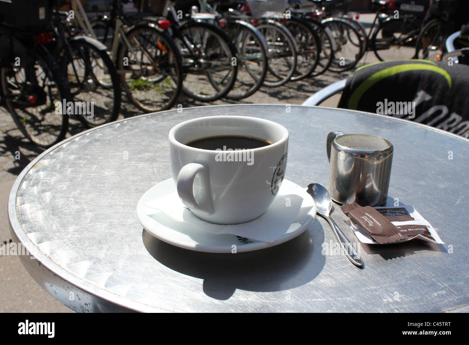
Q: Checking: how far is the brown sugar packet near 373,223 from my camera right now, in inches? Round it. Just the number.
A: 19
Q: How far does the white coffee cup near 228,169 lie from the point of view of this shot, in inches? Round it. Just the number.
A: 18
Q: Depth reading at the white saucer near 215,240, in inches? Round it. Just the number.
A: 18
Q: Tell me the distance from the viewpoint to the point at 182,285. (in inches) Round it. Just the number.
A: 17
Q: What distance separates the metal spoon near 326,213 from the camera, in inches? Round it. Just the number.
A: 21
